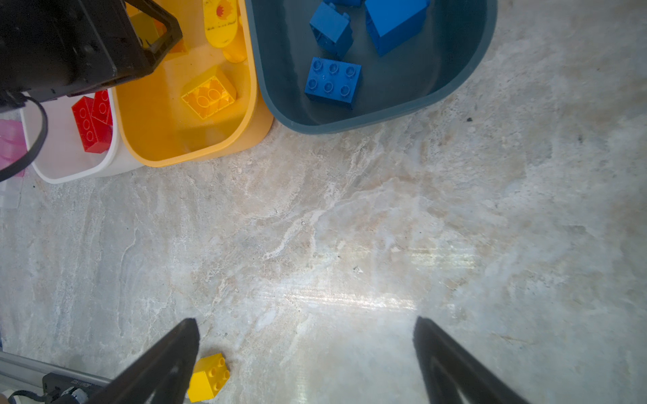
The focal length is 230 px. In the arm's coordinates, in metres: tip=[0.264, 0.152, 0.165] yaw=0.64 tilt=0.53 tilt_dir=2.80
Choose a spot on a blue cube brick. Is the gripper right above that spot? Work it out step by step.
Blue cube brick: pixel (333, 77)
Going straight down, the gripper lands at: (349, 247)
Error right in the image ≈ -0.011 m
Error up in the image ≈ 0.154 m
Image right, in the arm's axes = (cos(yaw), sin(yaw)) = (cos(0.64), sin(0.64)) = (0.802, 0.597)
Image up, in the arm's axes = (-sin(yaw), cos(yaw)) = (-0.597, 0.802)
Move = error right * image right + error up * image up = -0.011 * (0.802, 0.597) + 0.154 * (-0.597, 0.802) = (-0.101, 0.117) m
Target = tip + move = (0.264, 0.152) + (-0.101, 0.117) = (0.163, 0.269) m
Distance to move = sqrt((-0.101)^2 + 0.117^2) = 0.155 m
Lined up (within 0.02 m)? 0.155 >= 0.02, so no
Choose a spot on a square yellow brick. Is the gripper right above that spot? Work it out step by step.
Square yellow brick: pixel (210, 377)
Going straight down, the gripper lands at: (349, 247)
Error right in the image ≈ -0.161 m
Error up in the image ≈ -0.152 m
Image right, in the arm's axes = (cos(yaw), sin(yaw)) = (cos(0.64), sin(0.64)) = (0.802, 0.597)
Image up, in the arm's axes = (-sin(yaw), cos(yaw)) = (-0.597, 0.802)
Move = error right * image right + error up * image up = -0.161 * (0.802, 0.597) + (-0.152) * (-0.597, 0.802) = (-0.038, -0.218) m
Target = tip + move = (0.264, 0.152) + (-0.038, -0.218) = (0.226, -0.066) m
Distance to move = sqrt((-0.038)^2 + (-0.218)^2) = 0.221 m
Lined up (within 0.02 m)? 0.221 >= 0.02, so no
